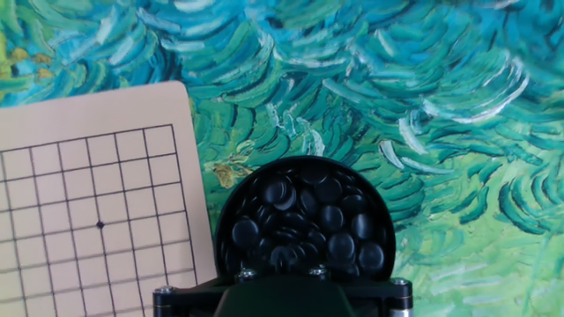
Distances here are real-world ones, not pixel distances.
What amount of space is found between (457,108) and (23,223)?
1.209ft

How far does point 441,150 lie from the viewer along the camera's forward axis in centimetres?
33.7

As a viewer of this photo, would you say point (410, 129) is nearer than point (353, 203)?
No

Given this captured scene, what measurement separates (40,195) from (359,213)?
0.833ft

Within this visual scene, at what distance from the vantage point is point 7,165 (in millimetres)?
320

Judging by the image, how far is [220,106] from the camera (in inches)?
12.97

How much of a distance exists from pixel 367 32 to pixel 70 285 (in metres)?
0.319

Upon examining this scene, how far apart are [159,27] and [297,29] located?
0.113 metres

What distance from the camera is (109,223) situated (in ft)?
1.059

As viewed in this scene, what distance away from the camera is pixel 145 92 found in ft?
1.071

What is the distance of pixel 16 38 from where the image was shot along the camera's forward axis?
32.2cm

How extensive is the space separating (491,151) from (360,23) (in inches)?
6.07

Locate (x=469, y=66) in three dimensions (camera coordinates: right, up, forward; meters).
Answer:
(0.156, 0.083, 0.338)

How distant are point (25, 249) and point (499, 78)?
1.360 ft

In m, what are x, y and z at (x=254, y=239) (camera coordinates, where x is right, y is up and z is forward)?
(-0.023, -0.055, 0.292)

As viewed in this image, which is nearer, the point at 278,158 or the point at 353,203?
the point at 353,203

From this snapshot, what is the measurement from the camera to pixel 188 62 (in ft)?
1.078

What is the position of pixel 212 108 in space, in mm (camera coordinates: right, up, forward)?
(-60, 46, 329)

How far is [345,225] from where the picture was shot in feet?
0.973

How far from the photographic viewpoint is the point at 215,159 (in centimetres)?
32.8
